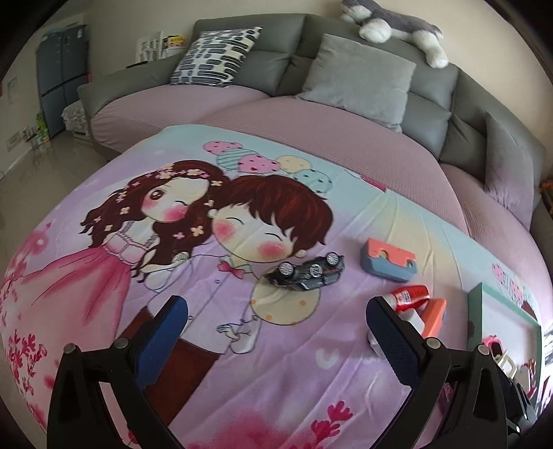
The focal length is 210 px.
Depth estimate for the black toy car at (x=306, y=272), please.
It's roughly 176 mm from the lens.

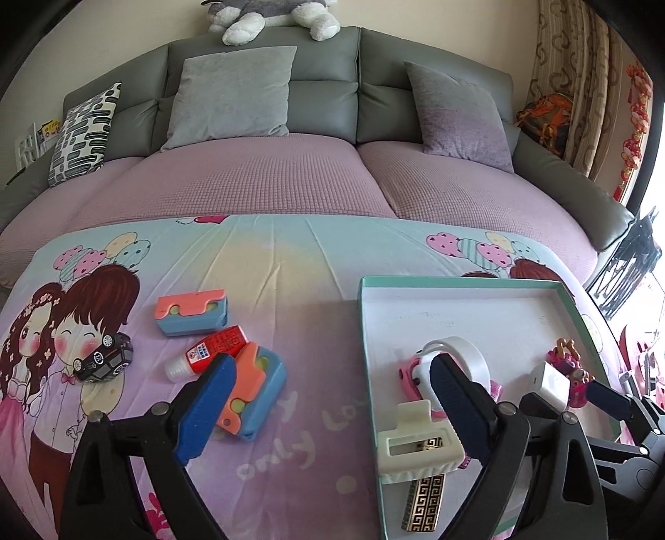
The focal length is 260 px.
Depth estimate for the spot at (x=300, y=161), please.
It's roughly 504 mm from the lens.

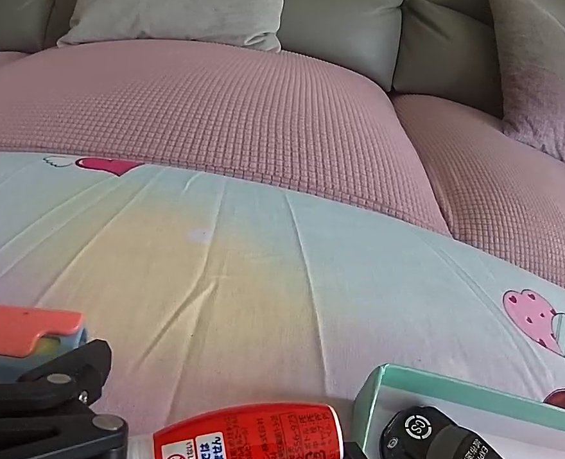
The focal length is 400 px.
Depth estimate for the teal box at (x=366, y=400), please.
It's roughly 137 mm from the lens.

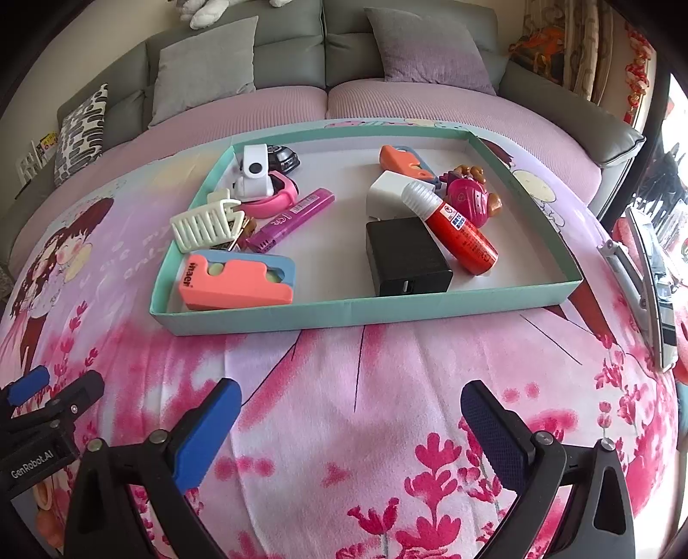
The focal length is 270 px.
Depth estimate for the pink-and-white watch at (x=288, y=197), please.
It's roughly 201 mm from the lens.

